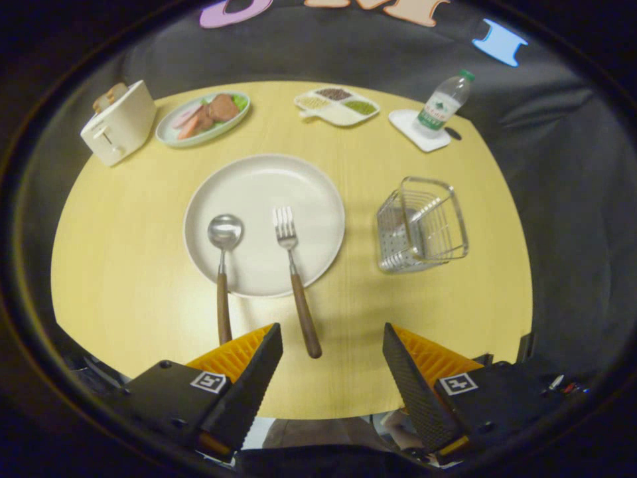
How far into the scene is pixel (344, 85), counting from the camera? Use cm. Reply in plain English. Seen from the camera, pixel (344, 85) lies at a depth of 45.4 centimetres.
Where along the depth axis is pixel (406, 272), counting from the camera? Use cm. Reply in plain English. From where the picture was taken, pixel (406, 272) is about 26.1 centimetres away.
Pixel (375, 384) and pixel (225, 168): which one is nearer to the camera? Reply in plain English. Of pixel (375, 384) and pixel (225, 168), nearest the camera position is pixel (375, 384).
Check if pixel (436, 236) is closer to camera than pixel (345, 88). yes
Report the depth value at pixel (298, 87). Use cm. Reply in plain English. Seen from the camera, pixel (298, 87) lies at a depth of 42.2 centimetres.
